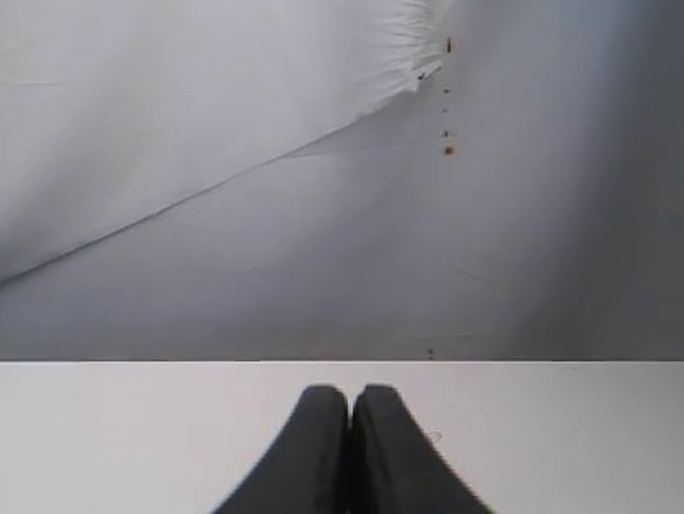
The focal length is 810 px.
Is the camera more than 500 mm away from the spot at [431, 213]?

yes

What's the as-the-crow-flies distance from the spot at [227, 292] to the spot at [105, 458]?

It's about 246 mm.

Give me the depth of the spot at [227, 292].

I'd estimate 781 mm.

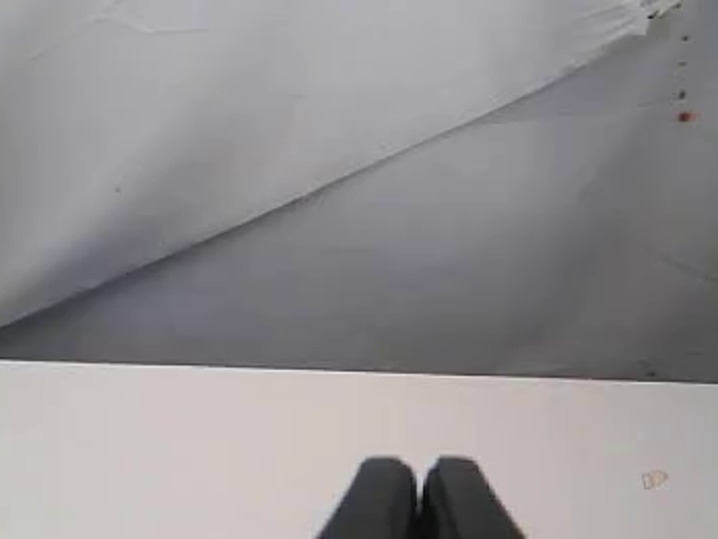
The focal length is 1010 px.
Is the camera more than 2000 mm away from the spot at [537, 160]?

no

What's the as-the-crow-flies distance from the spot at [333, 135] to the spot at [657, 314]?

It's about 277 mm.

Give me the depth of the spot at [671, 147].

I'd estimate 711 mm.

